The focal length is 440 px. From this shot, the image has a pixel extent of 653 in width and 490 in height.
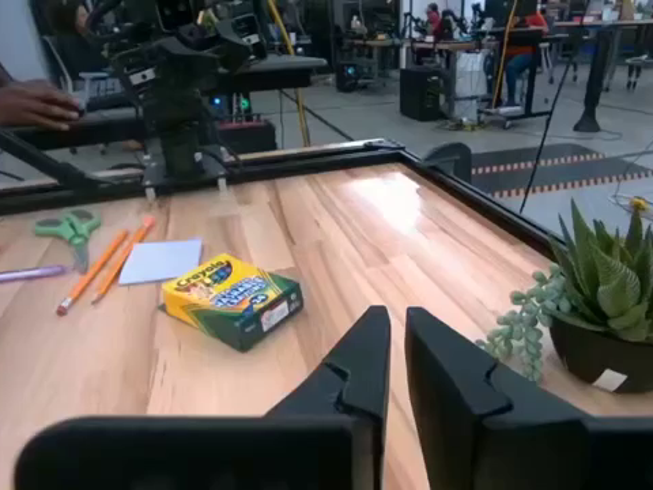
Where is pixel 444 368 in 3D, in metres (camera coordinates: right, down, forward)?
(0.020, 0.021, 0.073)

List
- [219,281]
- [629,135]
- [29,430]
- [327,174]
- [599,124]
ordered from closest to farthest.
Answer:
[29,430] < [219,281] < [327,174] < [629,135] < [599,124]

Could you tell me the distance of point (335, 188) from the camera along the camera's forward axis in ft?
2.250

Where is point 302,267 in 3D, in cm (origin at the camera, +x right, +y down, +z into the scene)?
(-2.4, 2.4, 46.9)

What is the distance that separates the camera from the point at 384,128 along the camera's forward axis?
15.521 feet

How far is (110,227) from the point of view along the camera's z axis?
0.600 meters

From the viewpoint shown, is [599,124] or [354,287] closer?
[354,287]

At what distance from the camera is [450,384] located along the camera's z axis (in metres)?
0.070

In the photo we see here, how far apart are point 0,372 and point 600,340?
0.428 meters

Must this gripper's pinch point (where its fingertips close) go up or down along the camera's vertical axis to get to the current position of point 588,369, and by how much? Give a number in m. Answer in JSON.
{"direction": "down", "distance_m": 0.063}

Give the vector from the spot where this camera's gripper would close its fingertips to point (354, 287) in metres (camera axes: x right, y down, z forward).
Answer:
(0.009, 0.022, 0.318)

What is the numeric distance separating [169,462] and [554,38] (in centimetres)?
530.2

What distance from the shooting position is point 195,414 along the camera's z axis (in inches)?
11.77

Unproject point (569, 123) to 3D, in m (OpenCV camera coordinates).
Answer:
(2.640, -1.323, 4.591)

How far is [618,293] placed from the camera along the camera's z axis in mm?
233

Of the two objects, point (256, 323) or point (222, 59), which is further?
point (222, 59)

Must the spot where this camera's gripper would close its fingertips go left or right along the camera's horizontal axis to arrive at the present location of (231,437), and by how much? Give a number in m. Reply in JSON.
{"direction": "left", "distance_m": 0.026}

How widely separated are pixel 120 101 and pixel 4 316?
824 millimetres

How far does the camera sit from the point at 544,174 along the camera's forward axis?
3.401 metres

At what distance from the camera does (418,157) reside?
2.484 feet

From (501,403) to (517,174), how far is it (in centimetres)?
369.1

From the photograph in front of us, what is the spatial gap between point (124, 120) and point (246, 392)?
0.620 m

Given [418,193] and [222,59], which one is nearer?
[222,59]

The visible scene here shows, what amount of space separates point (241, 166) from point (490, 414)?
735 mm

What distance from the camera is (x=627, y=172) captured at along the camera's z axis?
3335 mm

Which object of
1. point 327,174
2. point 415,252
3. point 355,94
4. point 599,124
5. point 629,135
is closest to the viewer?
point 415,252

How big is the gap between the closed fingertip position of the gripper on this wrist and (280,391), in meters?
0.226
